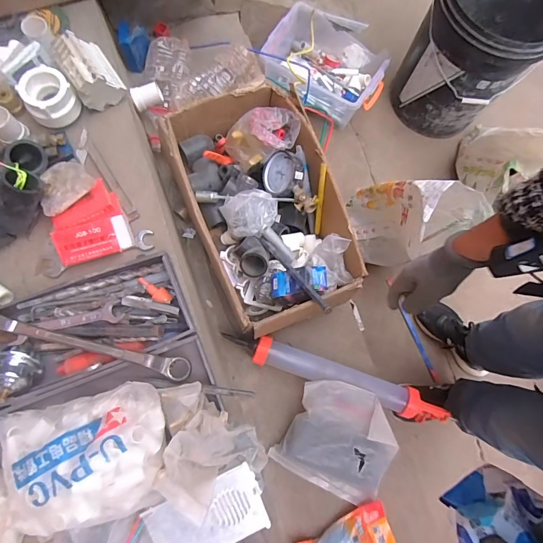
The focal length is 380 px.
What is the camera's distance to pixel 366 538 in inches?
31.34

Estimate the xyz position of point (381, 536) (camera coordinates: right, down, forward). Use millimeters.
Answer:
(232, 557, 804)

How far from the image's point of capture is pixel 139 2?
1027 mm

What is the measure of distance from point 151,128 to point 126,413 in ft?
2.275

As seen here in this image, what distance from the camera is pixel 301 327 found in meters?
0.897

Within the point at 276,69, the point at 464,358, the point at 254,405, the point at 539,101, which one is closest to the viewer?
the point at 254,405

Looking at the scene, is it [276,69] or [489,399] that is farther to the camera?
[276,69]

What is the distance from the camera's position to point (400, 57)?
155.4 centimetres

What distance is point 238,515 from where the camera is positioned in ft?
1.883

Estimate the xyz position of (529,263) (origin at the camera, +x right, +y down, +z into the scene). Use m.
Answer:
(0.260, -0.008, 0.385)

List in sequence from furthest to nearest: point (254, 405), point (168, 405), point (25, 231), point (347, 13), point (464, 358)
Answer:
point (347, 13), point (464, 358), point (254, 405), point (25, 231), point (168, 405)

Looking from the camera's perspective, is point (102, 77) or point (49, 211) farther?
point (102, 77)

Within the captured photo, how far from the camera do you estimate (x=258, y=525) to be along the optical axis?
0.579 meters

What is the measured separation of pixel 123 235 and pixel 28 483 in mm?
397

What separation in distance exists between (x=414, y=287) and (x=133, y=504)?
1.636 ft

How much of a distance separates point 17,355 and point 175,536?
0.362 metres

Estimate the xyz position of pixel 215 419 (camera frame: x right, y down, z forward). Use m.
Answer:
(-0.086, 0.225, 0.582)

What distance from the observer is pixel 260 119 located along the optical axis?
84.5 centimetres

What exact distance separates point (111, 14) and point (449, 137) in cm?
106.2

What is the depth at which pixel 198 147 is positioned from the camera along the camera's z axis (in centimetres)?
91.8

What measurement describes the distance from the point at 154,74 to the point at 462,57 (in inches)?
30.34

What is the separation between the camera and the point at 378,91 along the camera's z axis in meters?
1.130

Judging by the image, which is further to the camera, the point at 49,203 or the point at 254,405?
the point at 254,405
